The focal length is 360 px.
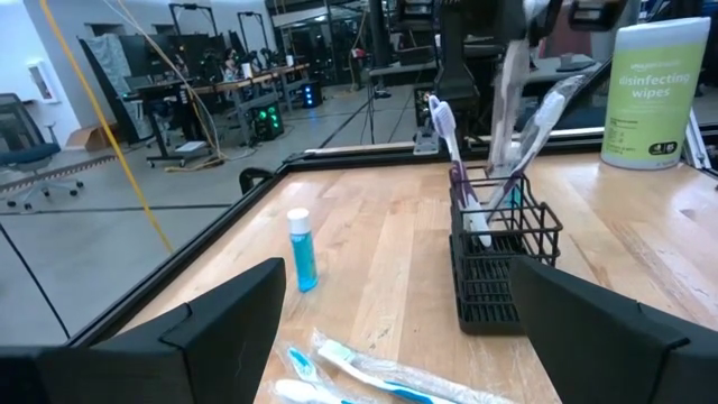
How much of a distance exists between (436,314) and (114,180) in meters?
4.84

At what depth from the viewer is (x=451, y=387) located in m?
0.27

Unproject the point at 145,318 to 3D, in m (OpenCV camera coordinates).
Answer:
(-0.240, 0.125, 0.399)

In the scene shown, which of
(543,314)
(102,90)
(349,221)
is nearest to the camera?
(543,314)

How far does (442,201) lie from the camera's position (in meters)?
0.57

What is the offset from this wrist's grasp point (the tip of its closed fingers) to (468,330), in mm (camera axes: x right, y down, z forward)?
(84, 91, 210)

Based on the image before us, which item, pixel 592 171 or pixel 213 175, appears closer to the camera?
pixel 592 171

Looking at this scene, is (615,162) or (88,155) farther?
(88,155)

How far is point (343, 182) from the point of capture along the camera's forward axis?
710 millimetres

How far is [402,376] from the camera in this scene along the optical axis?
11.29 inches

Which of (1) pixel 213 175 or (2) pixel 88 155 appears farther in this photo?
(2) pixel 88 155

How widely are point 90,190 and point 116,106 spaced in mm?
1700

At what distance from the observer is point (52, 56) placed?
5.09 m

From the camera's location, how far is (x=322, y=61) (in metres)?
5.22

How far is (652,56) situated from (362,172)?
498 millimetres

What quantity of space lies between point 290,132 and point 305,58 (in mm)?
1138

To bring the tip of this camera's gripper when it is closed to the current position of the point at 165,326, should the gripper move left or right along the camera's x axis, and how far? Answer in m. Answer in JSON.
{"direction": "left", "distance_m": 0.045}

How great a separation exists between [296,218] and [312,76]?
17.400ft

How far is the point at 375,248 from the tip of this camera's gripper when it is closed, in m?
0.37

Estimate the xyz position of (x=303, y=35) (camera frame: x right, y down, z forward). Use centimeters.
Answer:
(-82.4, -239.5, 508.3)

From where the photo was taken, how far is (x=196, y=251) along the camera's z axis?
0.51 m

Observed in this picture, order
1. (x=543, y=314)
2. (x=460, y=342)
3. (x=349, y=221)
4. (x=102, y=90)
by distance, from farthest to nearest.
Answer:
(x=102, y=90) > (x=349, y=221) > (x=460, y=342) > (x=543, y=314)

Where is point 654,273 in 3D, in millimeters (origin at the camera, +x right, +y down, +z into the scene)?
(289, 67, 354)

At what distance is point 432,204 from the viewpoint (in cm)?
56.7

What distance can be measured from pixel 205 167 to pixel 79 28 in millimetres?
2810

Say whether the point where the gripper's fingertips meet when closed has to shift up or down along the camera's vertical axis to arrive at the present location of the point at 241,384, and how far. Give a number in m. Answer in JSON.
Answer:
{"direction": "down", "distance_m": 0.020}

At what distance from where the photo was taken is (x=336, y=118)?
511.3cm
